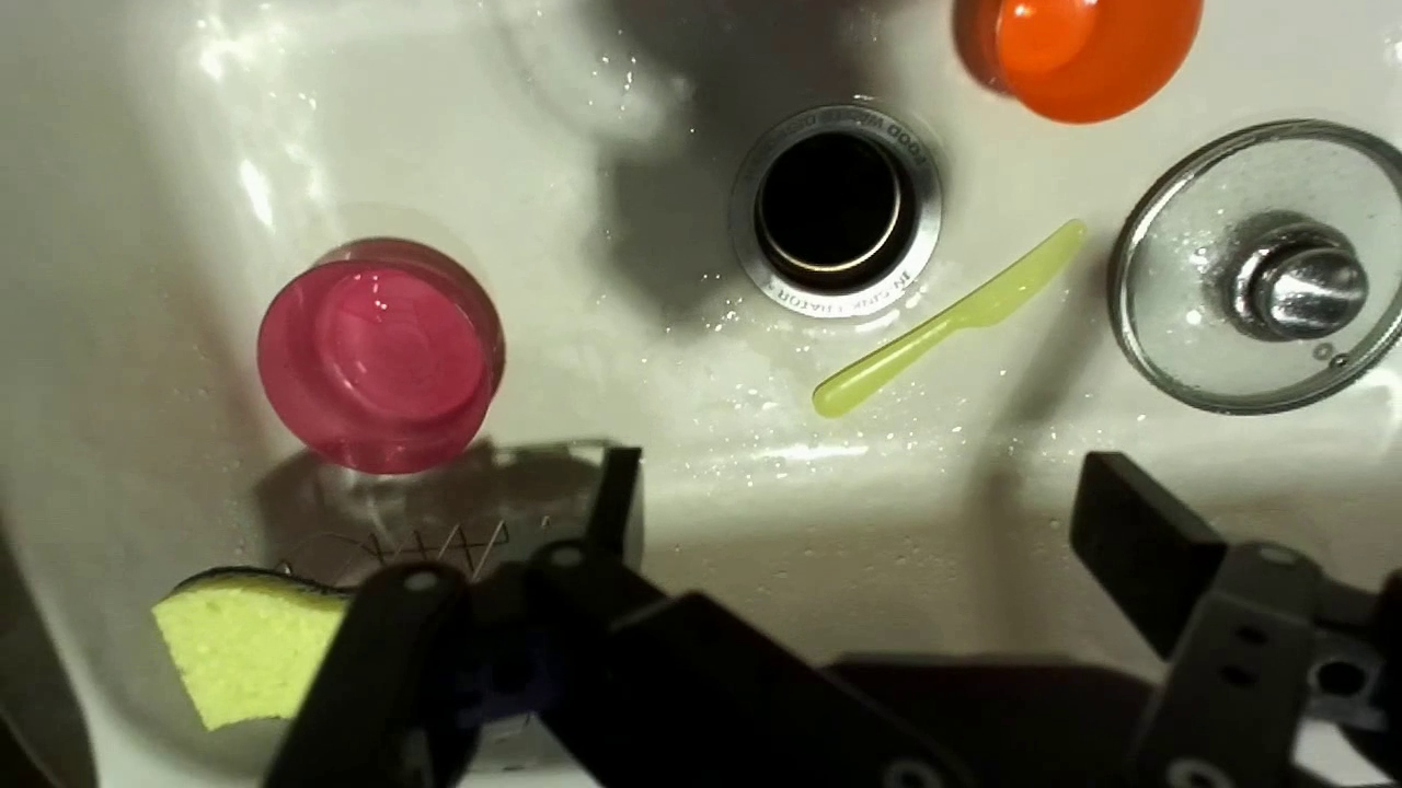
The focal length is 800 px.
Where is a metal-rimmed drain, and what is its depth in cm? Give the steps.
Position in the image: (839, 195)
Opposite edges: (835, 105), (835, 317)
Span in the image = 317 − 105 = 212 px
Real span ≈ 11.3 cm
Distance = focal length × real span ÷ span in the image = 800 × 11.3 ÷ 212 = 42.6 cm
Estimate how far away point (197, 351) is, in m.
0.410
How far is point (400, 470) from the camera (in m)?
0.452
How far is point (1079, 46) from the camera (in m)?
0.384
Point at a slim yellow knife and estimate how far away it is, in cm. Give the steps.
Position in the image: (980, 310)
Opposite edges: (818, 412), (1084, 239)
Span in the image = √((1084 − 818)² + (412 − 239)²) = 317 px
Real span ≈ 17.0 cm
Distance = focal length × real span ÷ span in the image = 800 × 17.0 ÷ 317 = 42.9 cm
